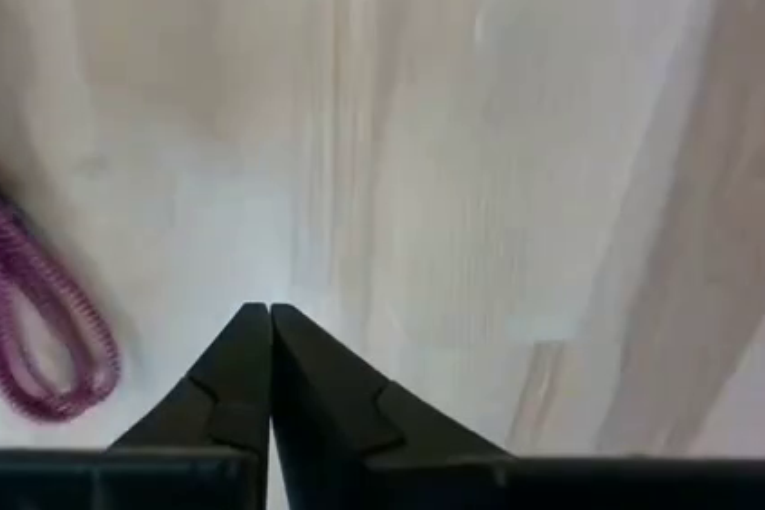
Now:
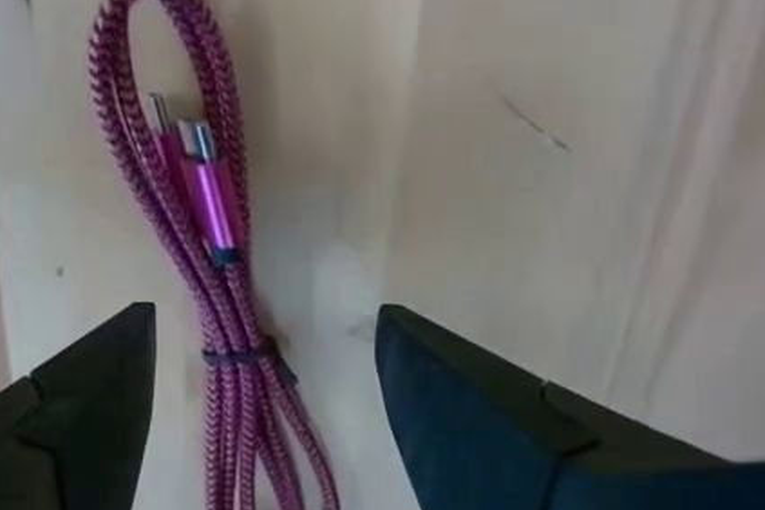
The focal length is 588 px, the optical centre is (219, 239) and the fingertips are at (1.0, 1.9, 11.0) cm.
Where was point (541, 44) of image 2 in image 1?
out of view
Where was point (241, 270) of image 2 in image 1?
out of view
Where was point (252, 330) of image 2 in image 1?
out of view
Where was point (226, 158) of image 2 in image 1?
out of view
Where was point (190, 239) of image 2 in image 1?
out of view
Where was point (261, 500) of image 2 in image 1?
[39, 341]
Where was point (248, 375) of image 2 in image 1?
out of view
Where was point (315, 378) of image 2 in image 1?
[59, 221]
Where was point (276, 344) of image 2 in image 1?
[0, 188]
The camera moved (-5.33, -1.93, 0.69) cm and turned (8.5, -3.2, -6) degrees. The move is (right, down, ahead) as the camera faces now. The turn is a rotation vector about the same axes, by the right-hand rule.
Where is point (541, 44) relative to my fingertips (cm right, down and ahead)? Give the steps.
Same point in image 1: out of view, so can't triangulate
Depth ≈ 10.6 cm
Right of the camera = (x - centre x) · depth / focal length = (541 - 219) · 10.6 / 588 = 5.8 cm
Down from the camera = (y - centre y) · depth / focal length = (44 - 239) · 10.6 / 588 = -3.5 cm
From the fingertips = (right, down, depth) - fingertips = (5.8, -3.5, 10.6) - (1.0, 1.9, 11.0) = (4.8, -5.4, -0.4) cm
Would closing now pinch that exact spot? no
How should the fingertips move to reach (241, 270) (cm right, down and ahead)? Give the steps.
Same point in image 1: out of view, so can't triangulate
Depth ≈ 11.7 cm
Right of the camera = (x - centre x) · depth / focal length = (241 - 219) · 11.7 / 588 = 0.4 cm
Down from the camera = (y - centre y) · depth / focal length = (270 - 239) · 11.7 / 588 = 0.6 cm
From the fingertips = (right, down, depth) - fingertips = (0.4, 0.6, 11.7) - (1.0, 1.9, 11.0) = (-0.6, -1.3, 0.7) cm
Would closing now pinch that exact spot? maybe
